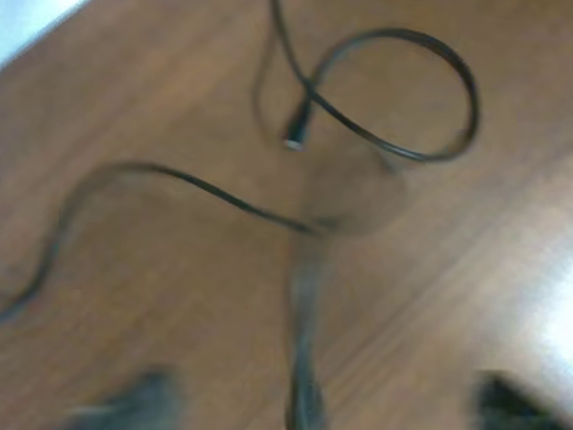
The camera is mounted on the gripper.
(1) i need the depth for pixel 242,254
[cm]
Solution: 39.0 cm
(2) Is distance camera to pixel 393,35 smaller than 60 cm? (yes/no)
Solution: yes
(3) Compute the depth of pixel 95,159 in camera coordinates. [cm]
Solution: 42.1 cm
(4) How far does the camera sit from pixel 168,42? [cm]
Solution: 44.4 cm
